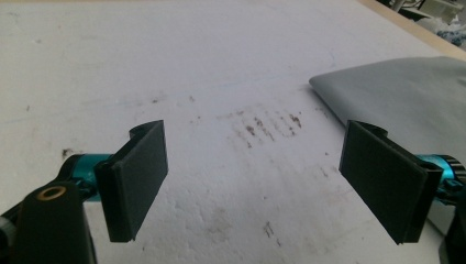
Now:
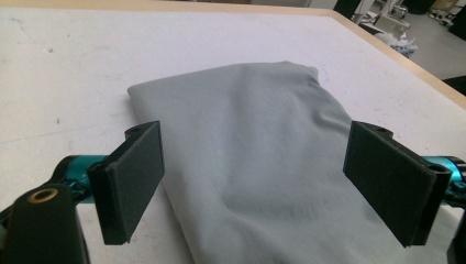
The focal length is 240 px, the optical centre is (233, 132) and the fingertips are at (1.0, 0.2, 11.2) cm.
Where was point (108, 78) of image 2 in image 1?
[88, 67]
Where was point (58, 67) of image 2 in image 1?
[42, 57]
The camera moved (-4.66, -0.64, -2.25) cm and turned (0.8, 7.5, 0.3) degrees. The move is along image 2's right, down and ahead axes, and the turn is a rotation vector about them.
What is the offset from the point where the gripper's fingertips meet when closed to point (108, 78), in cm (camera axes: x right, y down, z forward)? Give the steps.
In image 1: (88, 67)
Lens distortion: small
Corrected for the turn = (88, 67) rotated by (-0.8, -7.5, -0.3) degrees = (41, 65)
Shift in x = 41 − 108 = -67 px
Pixels from centre = 41 − 233 = -192 px
Depth = (focal length × move right − pixels from centre × move ahead) / shift = (240 × (-4.66) − (-192) × (-2.25)) / (-67) = (-1118.4 − 432) / (-67) = -1550.4 / (-67) = 23.1 cm
Right of the camera ≈ -12.2 cm
Down from the camera ≈ -5.2 cm
Offset = (right, down, depth) − fingertips = (-12.2, -5.2, 23.1) − (1.0, 0.2, 11.2) = (-13.2, -5.4, 11.9) cm
Between the fingers? no
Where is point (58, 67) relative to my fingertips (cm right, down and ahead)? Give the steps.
In image 1: (42, 57)
Lens distortion: small
Corrected for the turn = (42, 57) rotated by (-0.8, -7.5, -0.3) degrees = (-15, 53)
Shift in x = -15 − 58 = -73 px
Pixels from centre = -15 − 233 = -248 px
Depth = (focal length × move right − pixels from centre × move ahead) / shift = (240 × (-4.66) − (-248) × (-2.25)) / (-73) = (-1118.4 − 558) / (-73) = -1676.4 / (-73) = 23.0 cm
Right of the camera ≈ -17.0 cm
Down from the camera ≈ -6.3 cm
Offset = (right, down, depth) − fingertips = (-17.0, -6.3, 23.0) − (1.0, 0.2, 11.2) = (-18.0, -6.5, 11.8) cm
Between the fingers? no
